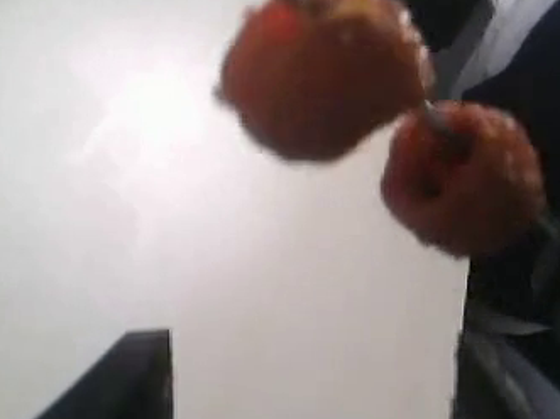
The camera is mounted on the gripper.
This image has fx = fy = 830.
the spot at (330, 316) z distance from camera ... 550mm
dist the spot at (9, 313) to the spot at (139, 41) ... 236mm
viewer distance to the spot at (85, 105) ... 497mm
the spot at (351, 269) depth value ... 591mm
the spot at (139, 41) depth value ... 563mm
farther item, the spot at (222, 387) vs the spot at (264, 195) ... The spot at (264, 195)
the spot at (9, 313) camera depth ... 394mm
